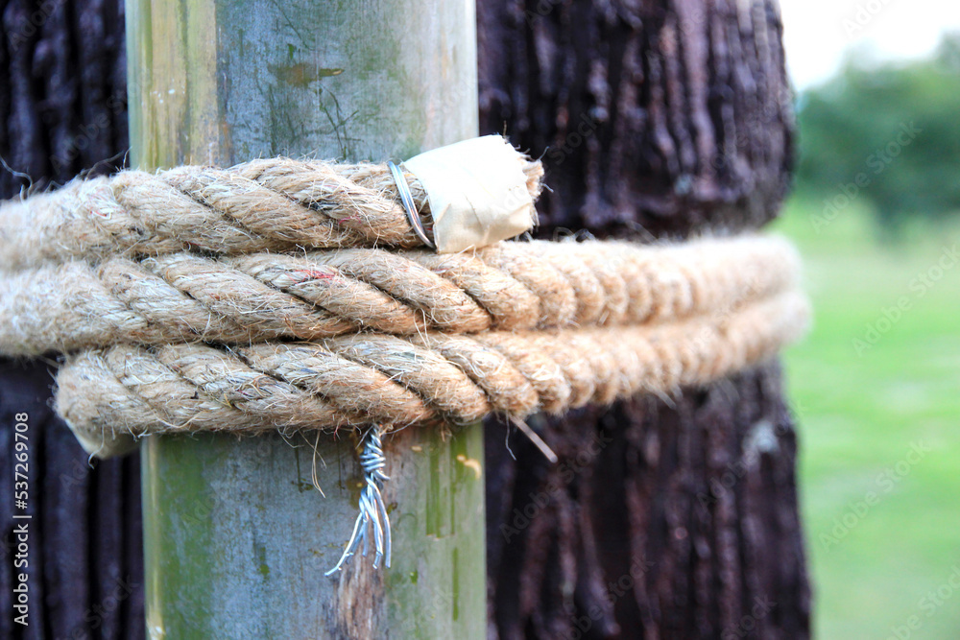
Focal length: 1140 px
How far is the twisted metal wire seen at column 371, row 506 from where the picture was taken in centimeters? Digits only. 32.0
